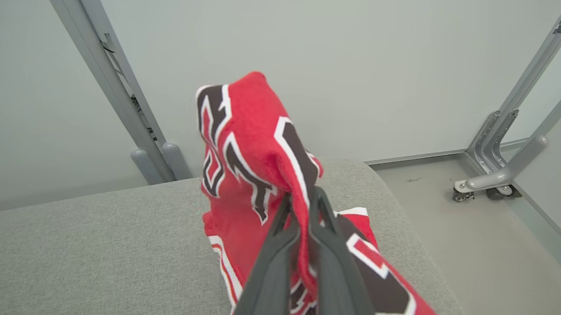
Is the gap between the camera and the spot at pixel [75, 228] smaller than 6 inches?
No.

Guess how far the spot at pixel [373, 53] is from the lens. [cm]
Around 54.3 centimetres.

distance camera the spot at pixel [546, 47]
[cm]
Around 54.3 centimetres.

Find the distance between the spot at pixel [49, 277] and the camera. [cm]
Around 29.5 centimetres.

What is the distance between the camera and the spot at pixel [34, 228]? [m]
Around 0.344 metres.

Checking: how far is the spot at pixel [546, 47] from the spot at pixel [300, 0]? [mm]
Around 613 millimetres.

